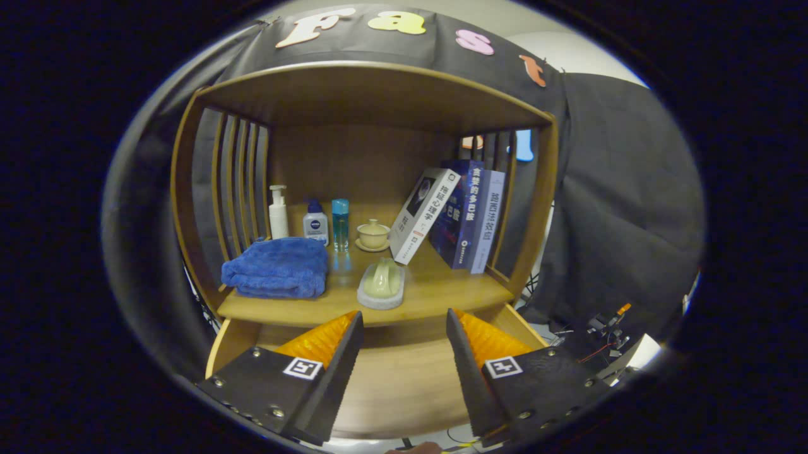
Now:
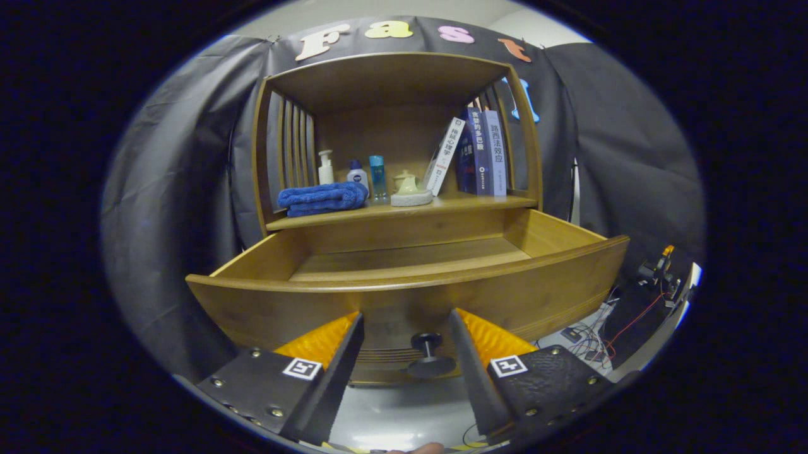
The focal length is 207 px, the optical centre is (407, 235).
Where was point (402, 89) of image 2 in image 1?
[392, 112]
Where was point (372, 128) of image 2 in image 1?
[341, 154]
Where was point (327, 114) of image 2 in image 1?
[288, 126]
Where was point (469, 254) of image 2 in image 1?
[433, 337]
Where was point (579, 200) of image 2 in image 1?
[548, 243]
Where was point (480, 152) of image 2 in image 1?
[468, 223]
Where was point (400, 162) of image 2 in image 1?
[368, 203]
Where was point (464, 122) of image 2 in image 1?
[459, 178]
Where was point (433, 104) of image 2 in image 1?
[422, 130]
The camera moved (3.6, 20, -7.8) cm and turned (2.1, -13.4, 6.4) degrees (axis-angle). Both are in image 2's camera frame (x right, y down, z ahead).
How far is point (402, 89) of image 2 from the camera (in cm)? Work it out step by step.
Same point in image 1: (392, 112)
Lens distortion: too large to triangulate
Depth ~ 44.8 cm
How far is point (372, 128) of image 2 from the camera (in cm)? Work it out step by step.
Same point in image 1: (341, 154)
Lens distortion: too large to triangulate
Depth ~ 60.8 cm
